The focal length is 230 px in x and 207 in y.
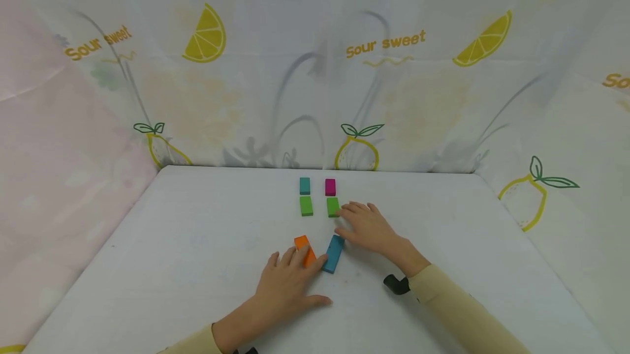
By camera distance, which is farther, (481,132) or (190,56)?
(481,132)

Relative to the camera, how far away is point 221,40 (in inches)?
18.52

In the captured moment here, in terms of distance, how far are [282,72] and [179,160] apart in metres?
0.439

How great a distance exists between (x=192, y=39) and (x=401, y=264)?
0.617m

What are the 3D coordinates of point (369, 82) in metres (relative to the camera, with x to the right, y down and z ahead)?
(0.112, -0.243, 0.537)

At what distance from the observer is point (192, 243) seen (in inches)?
20.04

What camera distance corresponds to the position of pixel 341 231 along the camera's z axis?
1.616ft

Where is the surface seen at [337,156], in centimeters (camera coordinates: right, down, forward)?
(5.0, -6.9, 68.8)

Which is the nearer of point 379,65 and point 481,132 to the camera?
point 379,65

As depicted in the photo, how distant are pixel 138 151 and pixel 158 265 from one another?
1.118ft

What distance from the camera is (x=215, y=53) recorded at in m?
0.486

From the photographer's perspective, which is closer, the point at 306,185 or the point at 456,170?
the point at 306,185

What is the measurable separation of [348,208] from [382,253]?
0.137 metres

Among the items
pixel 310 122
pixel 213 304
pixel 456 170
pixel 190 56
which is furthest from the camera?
pixel 456 170

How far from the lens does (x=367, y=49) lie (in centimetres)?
48.9

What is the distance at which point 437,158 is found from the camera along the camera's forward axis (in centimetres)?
68.4

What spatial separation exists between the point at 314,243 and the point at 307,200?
0.134 metres

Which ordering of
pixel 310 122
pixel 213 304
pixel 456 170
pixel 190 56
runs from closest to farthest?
1. pixel 213 304
2. pixel 190 56
3. pixel 310 122
4. pixel 456 170

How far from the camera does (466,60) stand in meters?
0.491

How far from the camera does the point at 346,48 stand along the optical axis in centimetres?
47.9

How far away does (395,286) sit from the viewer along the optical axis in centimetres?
42.6

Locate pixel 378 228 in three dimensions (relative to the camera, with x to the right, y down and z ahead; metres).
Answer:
(0.109, 0.109, 0.440)

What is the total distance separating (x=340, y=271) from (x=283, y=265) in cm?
12.7
